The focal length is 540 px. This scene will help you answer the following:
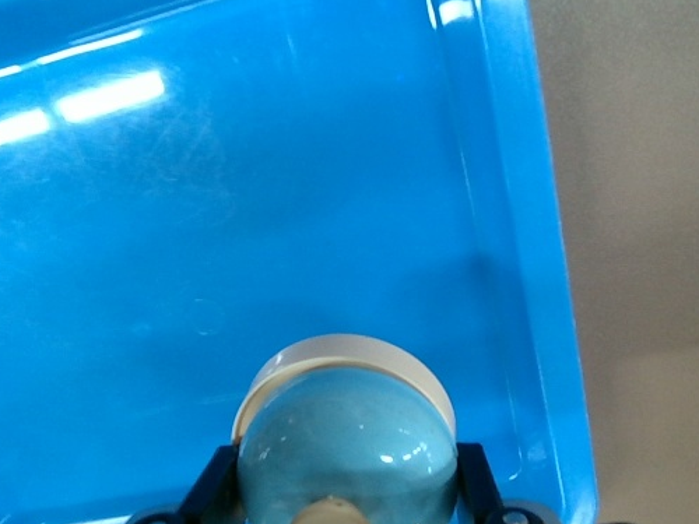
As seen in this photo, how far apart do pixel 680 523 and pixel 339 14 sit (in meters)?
0.262

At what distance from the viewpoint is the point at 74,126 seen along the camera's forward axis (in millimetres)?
201

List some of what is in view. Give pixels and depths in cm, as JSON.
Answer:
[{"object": "blue bell", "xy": [347, 470], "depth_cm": 12.7}]

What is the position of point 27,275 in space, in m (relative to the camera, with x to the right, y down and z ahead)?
(-0.129, 0.006, 0.224)

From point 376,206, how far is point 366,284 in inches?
1.22

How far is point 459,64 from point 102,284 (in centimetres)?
16.0

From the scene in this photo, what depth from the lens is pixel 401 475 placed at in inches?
5.05

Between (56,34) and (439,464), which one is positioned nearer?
(439,464)

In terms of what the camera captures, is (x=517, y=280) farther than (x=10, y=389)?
No

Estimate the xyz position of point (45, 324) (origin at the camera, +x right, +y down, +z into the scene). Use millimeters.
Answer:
(-126, 26, 232)

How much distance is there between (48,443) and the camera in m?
0.254

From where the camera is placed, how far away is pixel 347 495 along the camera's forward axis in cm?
12.7

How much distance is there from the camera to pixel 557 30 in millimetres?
172

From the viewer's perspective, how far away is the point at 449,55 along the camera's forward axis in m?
0.173

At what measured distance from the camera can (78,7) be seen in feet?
0.572

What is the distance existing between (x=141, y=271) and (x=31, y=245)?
0.045 metres

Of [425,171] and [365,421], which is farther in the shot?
[425,171]

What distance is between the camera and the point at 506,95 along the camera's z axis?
0.492ft
